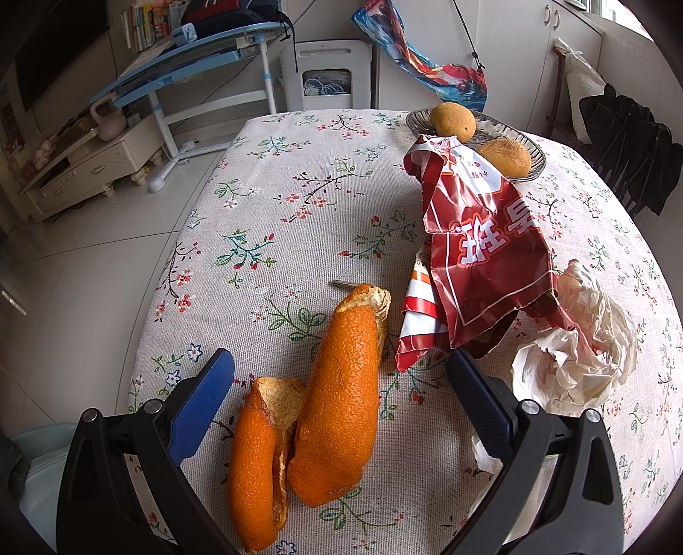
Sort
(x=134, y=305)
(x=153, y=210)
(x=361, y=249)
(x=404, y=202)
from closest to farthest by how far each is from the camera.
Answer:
(x=361, y=249) < (x=404, y=202) < (x=134, y=305) < (x=153, y=210)

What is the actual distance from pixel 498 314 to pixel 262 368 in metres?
0.11

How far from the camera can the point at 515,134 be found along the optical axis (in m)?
0.22

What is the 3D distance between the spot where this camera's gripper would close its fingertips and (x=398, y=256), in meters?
0.06

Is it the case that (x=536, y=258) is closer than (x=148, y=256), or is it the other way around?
(x=536, y=258)

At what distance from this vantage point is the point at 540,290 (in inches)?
3.36

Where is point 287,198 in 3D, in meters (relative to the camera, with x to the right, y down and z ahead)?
(-0.036, -0.055, 0.174)

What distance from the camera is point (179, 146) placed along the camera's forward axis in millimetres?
1164

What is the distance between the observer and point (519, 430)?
0.178ft

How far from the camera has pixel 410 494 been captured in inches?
2.99

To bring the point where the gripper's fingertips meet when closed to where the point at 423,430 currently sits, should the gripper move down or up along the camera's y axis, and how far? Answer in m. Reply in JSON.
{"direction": "down", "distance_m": 0.029}

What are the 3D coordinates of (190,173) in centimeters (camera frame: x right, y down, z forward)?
(-70.7, -49.4, 103.0)

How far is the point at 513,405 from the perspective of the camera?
0.06 m

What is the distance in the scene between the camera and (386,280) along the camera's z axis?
5.36 inches

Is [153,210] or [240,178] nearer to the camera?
[240,178]

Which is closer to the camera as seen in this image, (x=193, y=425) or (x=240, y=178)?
(x=193, y=425)

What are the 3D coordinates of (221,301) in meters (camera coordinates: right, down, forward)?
(-0.063, 0.013, 0.130)

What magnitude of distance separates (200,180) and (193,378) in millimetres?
1152

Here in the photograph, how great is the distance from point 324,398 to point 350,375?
0.039 feet

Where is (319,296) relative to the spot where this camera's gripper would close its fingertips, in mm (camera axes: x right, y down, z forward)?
(-10, -25, 0)

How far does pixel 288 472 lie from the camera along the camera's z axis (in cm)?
7.4

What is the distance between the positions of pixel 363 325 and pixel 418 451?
0.06 m

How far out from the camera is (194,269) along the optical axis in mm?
141

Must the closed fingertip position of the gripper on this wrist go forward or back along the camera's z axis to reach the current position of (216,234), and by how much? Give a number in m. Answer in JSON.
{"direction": "forward", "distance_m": 0.026}

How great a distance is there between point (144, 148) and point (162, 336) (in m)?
1.40

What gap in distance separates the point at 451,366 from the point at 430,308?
2.8cm

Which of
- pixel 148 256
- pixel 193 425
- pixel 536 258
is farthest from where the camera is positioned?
pixel 148 256
